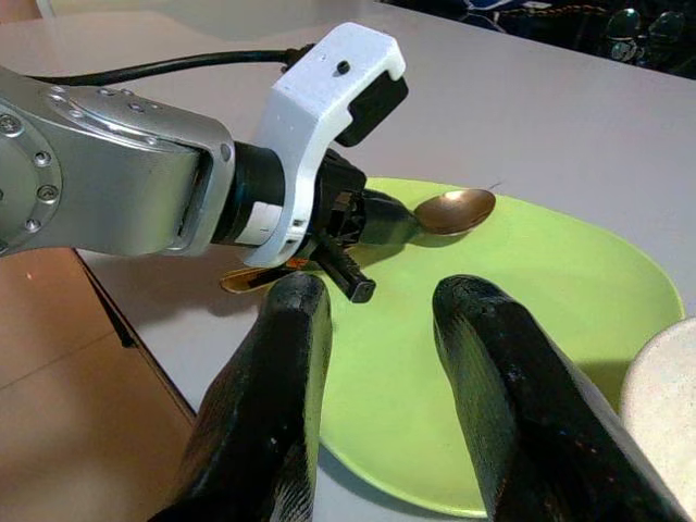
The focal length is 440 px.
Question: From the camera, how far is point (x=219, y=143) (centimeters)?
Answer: 16.1 centimeters

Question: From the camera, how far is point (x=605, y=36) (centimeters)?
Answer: 79.1 centimeters

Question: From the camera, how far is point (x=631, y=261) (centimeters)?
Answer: 25.3 centimeters

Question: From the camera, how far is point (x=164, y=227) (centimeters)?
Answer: 16.3 centimeters

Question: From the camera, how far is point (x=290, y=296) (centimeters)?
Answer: 8.5 centimeters

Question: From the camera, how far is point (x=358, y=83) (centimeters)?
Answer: 16.7 centimeters

